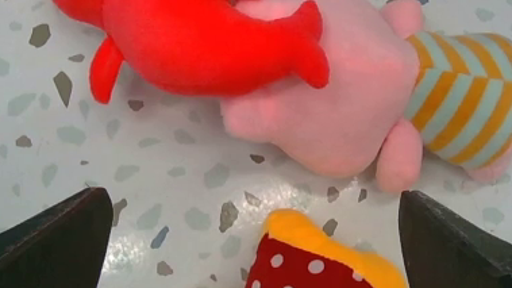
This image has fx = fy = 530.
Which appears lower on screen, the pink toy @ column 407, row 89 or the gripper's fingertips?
In the 2D image, the gripper's fingertips appear lower than the pink toy @ column 407, row 89.
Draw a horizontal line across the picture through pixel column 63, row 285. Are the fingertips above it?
Yes.
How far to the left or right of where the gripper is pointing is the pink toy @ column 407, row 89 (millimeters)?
Probably 81 mm to the right.
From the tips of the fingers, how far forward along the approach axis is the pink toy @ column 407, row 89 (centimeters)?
13.4 cm ahead.
